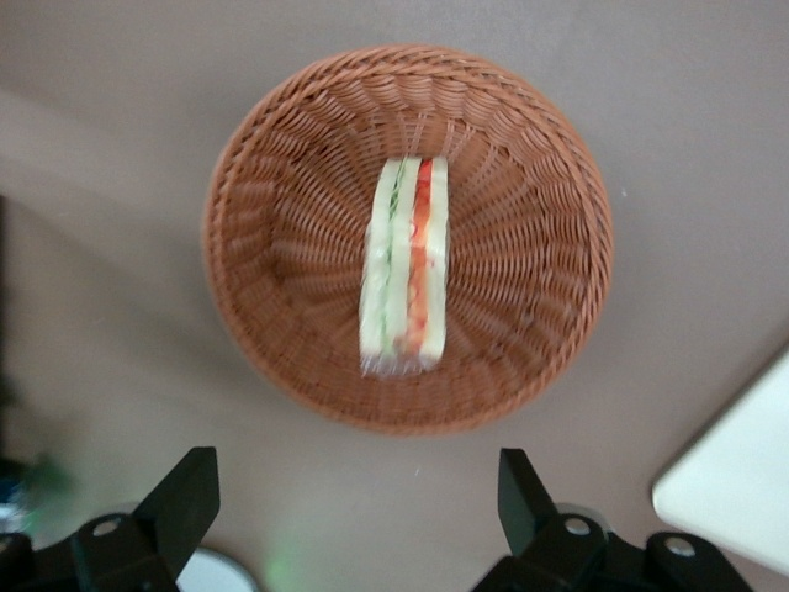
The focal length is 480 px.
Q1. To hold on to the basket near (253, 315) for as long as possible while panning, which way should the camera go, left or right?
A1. Left.

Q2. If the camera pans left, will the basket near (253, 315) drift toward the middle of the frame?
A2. Yes.

